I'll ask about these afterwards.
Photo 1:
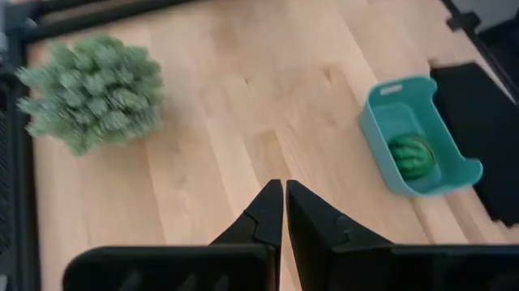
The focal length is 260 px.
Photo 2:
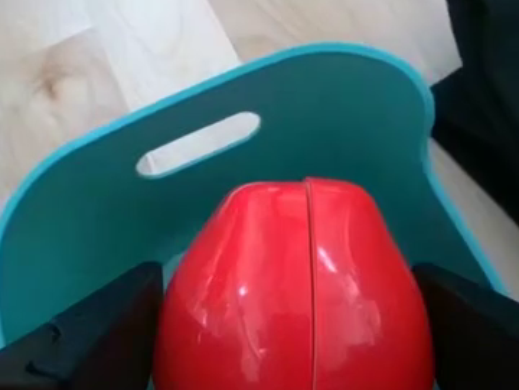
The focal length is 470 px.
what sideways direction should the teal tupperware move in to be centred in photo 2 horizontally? Right
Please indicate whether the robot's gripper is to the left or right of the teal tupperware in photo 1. Left
